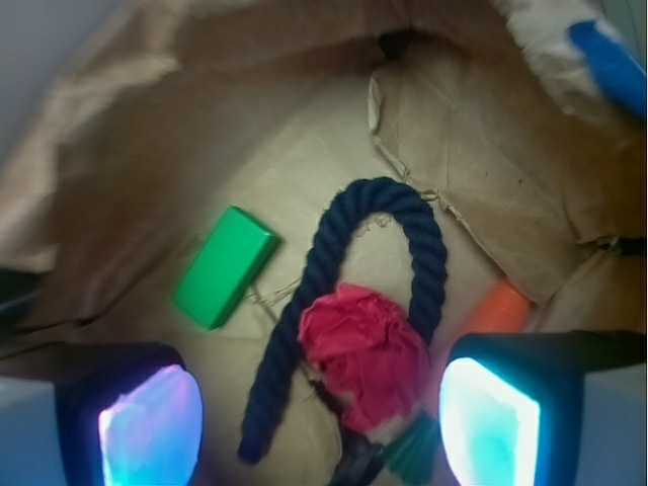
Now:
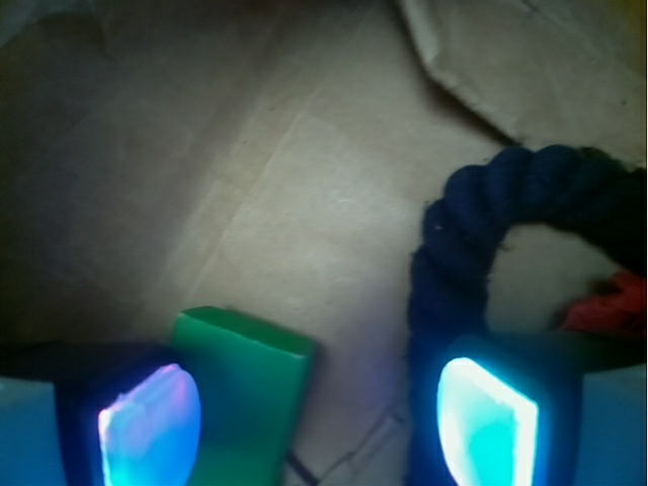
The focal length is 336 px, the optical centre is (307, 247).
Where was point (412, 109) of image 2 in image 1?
[366, 147]
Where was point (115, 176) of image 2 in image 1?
[217, 137]
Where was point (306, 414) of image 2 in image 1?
[266, 268]
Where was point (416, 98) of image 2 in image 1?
[370, 142]
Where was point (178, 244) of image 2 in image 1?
[235, 177]
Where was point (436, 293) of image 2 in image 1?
[336, 232]
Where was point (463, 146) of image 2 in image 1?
[382, 172]
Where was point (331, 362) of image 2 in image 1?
[285, 250]
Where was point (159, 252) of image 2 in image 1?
[225, 178]
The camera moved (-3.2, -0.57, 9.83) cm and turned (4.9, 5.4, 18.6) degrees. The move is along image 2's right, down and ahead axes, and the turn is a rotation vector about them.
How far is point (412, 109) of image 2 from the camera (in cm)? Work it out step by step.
In image 1: (366, 147)
Lens distortion: small
With the camera's turn undone = (366, 147) rotated by (-4.9, -5.4, -18.6) degrees = (304, 170)
Parallax in x = 304 − 412 = -108 px
Pixels from centre = 304 − 307 = -3 px
Depth = (focal length × move right − pixels from centre × move ahead) ÷ parallax = (336 × (-3.2) − (-3) × 9.83) ÷ (-108) = (-1075.2 − (-29.49)) ÷ (-108) = -1045.71 ÷ (-108) = 9.7 cm
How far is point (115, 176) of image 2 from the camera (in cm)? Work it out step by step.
In image 1: (217, 137)
Lens distortion: small
With the camera's turn undone = (217, 137) rotated by (-4.9, -5.4, -18.6) degrees = (158, 204)
Parallax in x = 158 − 115 = 43 px
Pixels from centre = 158 − 307 = -149 px
Depth = (focal length × move right − pixels from centre × move ahead) ÷ parallax = (336 × (-3.2) − (-149) × 9.83) ÷ 43 = (-1075.2 − (-1464.67)) ÷ 43 = 389.47 ÷ 43 = 9.1 cm
